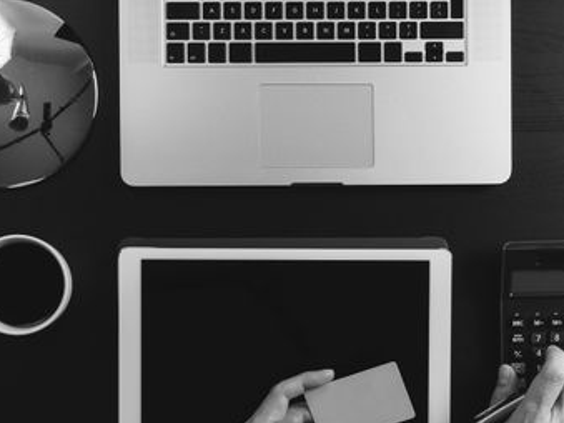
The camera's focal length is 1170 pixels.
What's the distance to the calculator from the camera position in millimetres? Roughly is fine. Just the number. 1051
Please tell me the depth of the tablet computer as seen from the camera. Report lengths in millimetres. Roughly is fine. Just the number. 1049
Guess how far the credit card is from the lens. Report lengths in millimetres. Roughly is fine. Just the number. 1044
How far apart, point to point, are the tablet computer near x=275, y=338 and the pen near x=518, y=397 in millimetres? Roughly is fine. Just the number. 226
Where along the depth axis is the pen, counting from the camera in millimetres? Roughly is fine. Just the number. 1052
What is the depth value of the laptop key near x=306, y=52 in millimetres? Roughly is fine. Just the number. 1037
